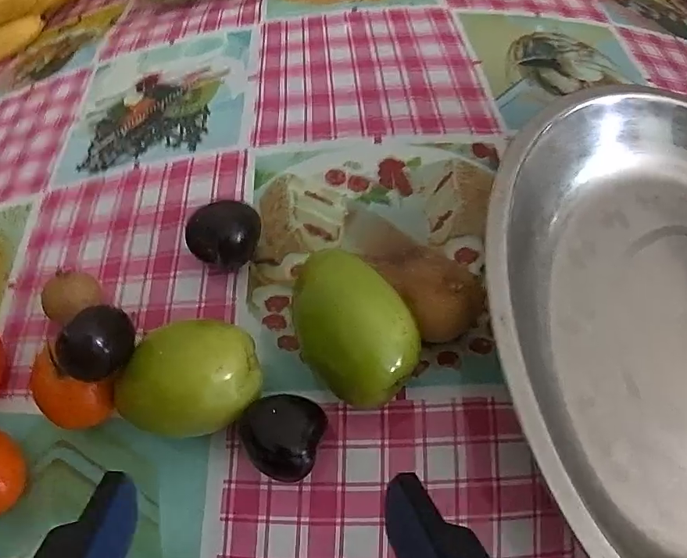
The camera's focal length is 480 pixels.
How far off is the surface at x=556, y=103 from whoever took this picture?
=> 18.4cm
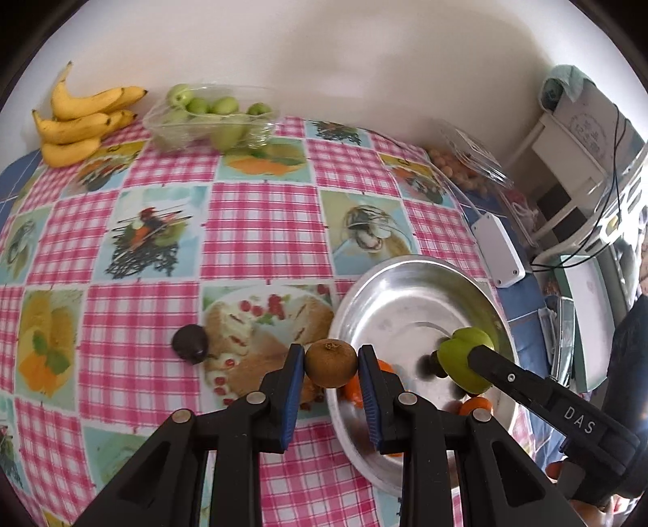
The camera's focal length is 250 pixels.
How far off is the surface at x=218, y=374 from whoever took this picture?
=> 17.0cm
